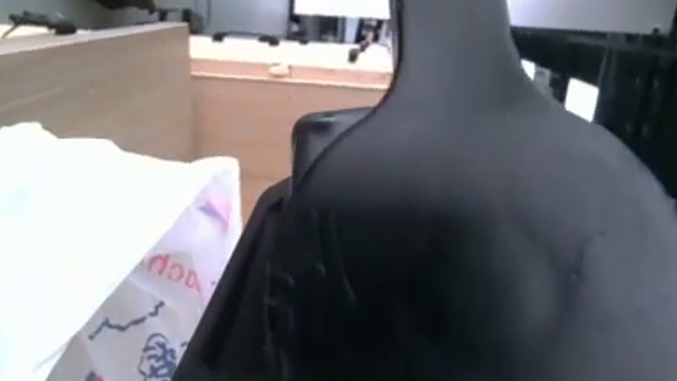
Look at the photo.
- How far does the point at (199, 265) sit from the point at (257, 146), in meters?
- 0.412 meters
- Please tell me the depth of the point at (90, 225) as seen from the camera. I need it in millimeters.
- 214 millimeters
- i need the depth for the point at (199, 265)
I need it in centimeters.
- 32.2 centimeters
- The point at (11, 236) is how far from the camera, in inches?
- 8.3 inches
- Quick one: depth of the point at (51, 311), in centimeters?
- 18.8 centimeters
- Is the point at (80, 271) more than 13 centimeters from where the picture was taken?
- yes
